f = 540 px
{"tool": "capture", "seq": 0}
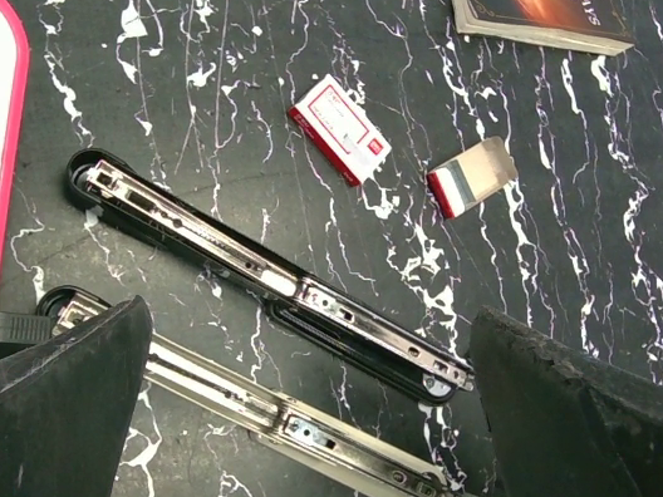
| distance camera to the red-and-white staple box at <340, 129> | 36.5 cm |
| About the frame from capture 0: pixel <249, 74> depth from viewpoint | 34.9 cm |
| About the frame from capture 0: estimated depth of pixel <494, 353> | 12.8 cm |
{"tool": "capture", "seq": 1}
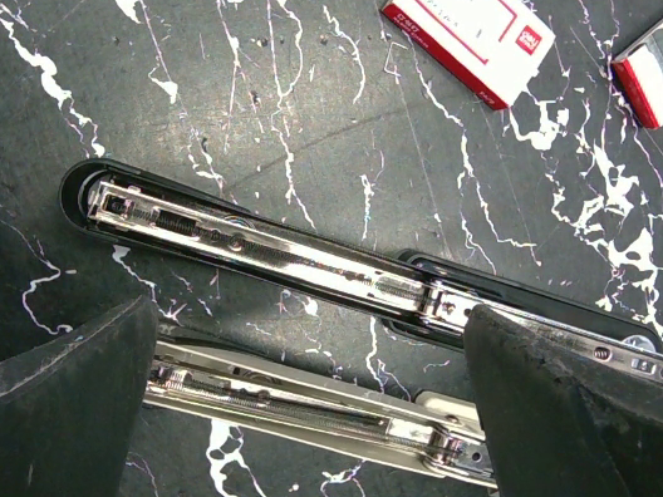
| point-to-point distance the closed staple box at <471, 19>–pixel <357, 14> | 4.8 cm |
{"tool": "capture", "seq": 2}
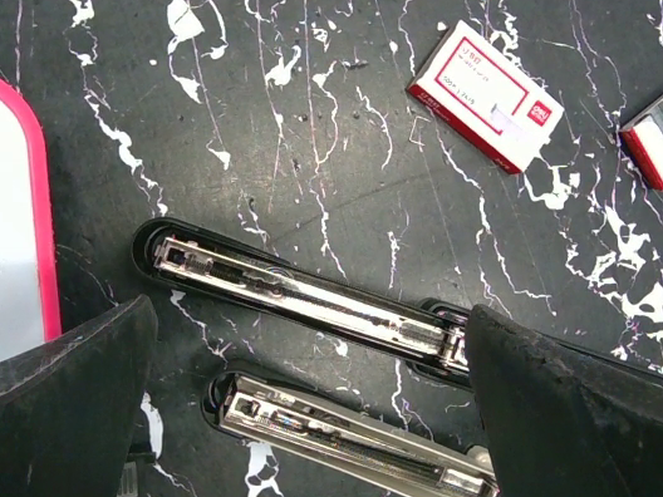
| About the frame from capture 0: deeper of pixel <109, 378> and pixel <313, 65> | pixel <313, 65> |
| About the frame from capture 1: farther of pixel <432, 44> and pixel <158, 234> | pixel <432, 44> |
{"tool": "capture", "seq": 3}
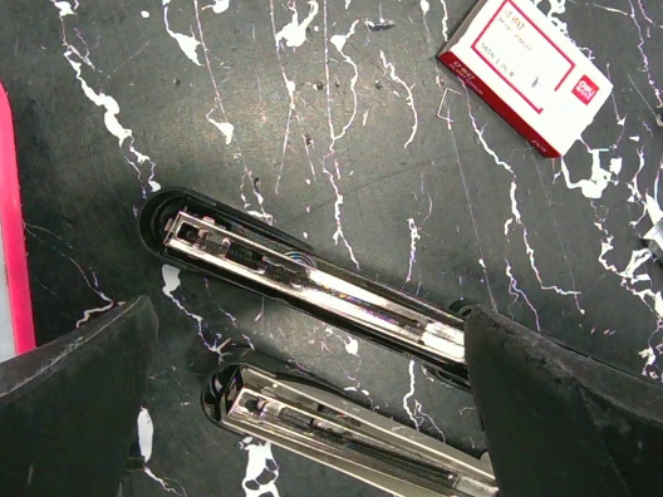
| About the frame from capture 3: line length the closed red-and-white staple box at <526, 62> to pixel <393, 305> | 11.5 cm |
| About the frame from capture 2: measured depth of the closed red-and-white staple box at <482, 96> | 25.8 cm |
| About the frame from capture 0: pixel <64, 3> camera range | 29.8 cm |
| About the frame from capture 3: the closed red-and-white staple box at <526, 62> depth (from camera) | 22.6 cm |
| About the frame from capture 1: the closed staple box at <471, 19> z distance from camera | 22.6 cm |
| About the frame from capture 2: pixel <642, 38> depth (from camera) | 28.8 cm |
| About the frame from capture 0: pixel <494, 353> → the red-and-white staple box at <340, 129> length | 26.1 cm |
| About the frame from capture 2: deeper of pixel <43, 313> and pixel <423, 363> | pixel <423, 363> |
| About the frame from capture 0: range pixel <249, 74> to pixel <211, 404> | 20.5 cm |
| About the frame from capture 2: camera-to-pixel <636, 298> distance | 29.4 cm |
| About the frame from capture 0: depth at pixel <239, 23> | 34.9 cm |
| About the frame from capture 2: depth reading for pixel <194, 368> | 24.5 cm |
